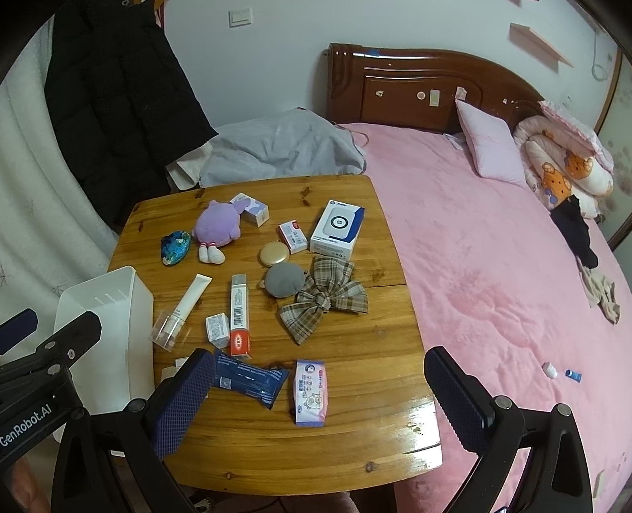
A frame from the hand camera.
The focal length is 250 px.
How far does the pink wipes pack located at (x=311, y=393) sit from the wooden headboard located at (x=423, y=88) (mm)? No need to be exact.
In the real scene, the wooden headboard located at (x=423, y=88) and the pink wipes pack located at (x=311, y=393) are separated by 1189mm, point to point.
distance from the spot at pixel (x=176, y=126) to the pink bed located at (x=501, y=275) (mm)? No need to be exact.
Between the spot at pixel (x=176, y=126) and the pink bed located at (x=501, y=275), the distance is 1005mm.
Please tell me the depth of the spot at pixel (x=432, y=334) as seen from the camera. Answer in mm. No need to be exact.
Seen from the camera, the spot at pixel (x=432, y=334) lies at a depth of 492mm.
